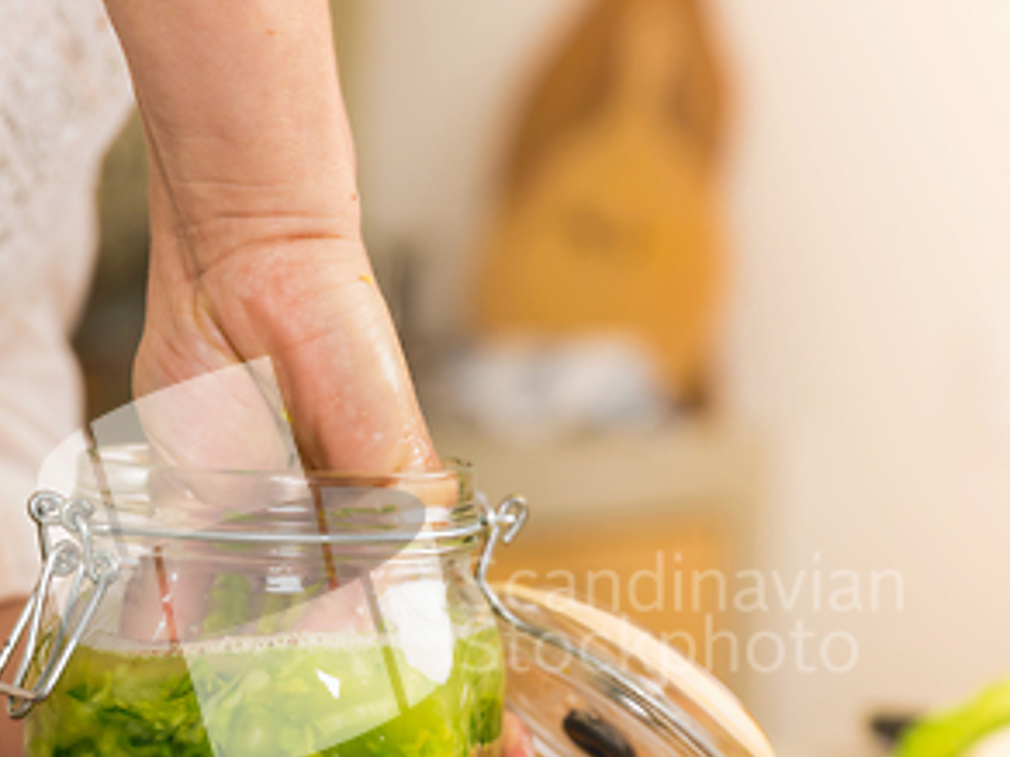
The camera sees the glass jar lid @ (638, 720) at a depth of 0.61 m.
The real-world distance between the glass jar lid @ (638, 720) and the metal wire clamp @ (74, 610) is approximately 0.15 m.
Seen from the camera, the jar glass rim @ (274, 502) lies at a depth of 0.54 m.
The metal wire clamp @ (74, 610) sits 0.56 m from the camera.
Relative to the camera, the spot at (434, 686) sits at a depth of 0.55 m.
